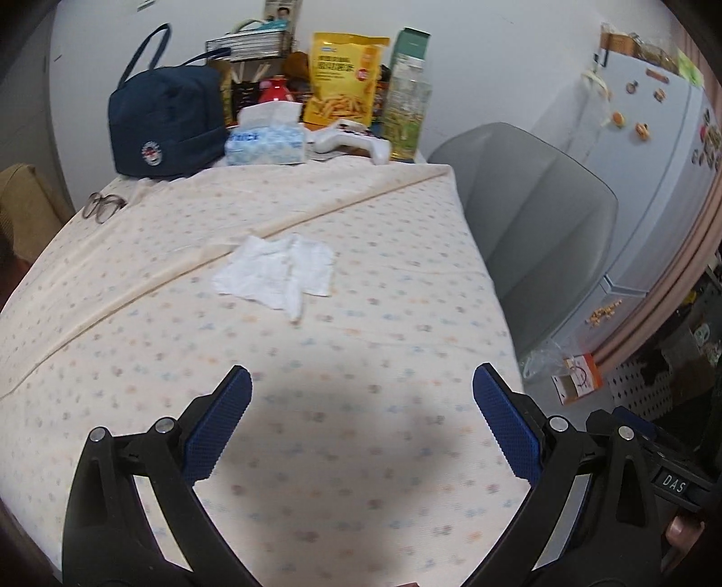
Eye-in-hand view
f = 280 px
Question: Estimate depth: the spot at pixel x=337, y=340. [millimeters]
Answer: It's about 224 mm away.

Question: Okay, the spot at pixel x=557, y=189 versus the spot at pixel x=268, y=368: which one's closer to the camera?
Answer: Closer: the spot at pixel x=268, y=368

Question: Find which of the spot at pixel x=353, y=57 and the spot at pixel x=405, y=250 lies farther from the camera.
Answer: The spot at pixel x=353, y=57 lies farther out.

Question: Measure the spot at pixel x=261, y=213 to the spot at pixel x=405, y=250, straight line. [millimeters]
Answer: About 184 mm.

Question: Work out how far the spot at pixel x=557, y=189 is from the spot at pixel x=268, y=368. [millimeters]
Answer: I get 610 mm.

